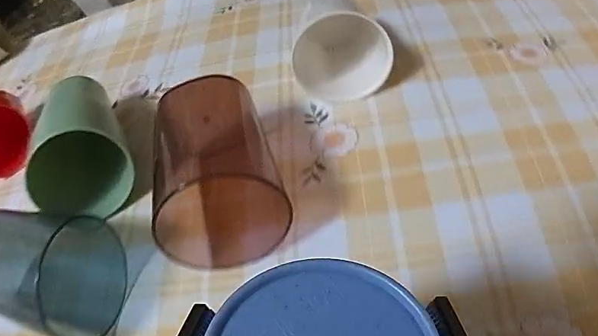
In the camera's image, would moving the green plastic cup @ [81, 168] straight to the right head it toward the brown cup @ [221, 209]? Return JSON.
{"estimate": "yes"}
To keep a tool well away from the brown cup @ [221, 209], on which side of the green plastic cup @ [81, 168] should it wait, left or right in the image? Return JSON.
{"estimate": "left"}
